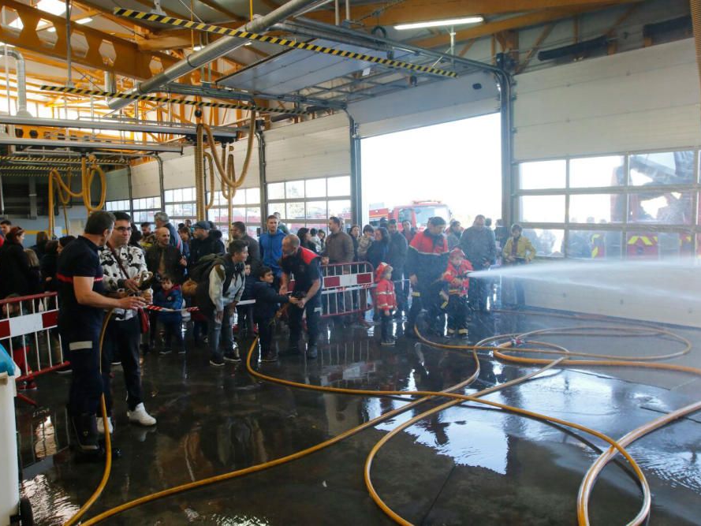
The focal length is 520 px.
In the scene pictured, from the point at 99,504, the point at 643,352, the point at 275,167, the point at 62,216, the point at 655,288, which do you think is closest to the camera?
the point at 99,504

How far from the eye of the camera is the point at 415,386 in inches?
235

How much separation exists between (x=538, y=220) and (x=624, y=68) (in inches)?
120

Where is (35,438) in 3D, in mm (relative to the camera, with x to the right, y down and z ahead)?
(-2941, 1636, 4791)

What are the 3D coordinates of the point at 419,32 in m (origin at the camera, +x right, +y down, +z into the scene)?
(1.55, -5.16, 11.57)

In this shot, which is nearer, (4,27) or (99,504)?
(99,504)

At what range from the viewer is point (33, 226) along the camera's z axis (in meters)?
26.2

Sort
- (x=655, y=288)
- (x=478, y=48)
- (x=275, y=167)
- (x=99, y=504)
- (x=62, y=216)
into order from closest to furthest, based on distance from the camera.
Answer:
(x=99, y=504), (x=655, y=288), (x=478, y=48), (x=275, y=167), (x=62, y=216)

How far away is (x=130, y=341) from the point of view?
4710mm

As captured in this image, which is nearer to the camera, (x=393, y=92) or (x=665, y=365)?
(x=665, y=365)

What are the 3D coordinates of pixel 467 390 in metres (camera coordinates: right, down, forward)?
(1.32, 1.43, 5.80)

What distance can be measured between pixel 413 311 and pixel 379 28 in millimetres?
4644

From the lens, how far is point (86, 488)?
387 centimetres

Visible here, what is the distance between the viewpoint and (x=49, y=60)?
15.9 meters

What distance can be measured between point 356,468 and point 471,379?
2402 mm

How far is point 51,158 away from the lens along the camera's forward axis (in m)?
19.6

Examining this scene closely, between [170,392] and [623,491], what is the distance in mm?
4627

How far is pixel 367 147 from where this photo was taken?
545 inches

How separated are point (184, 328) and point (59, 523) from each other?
6.24 metres

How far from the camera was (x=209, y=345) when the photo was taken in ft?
23.6

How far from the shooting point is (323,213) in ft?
49.5

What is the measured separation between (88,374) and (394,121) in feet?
33.0

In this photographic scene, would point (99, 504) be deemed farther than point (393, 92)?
No
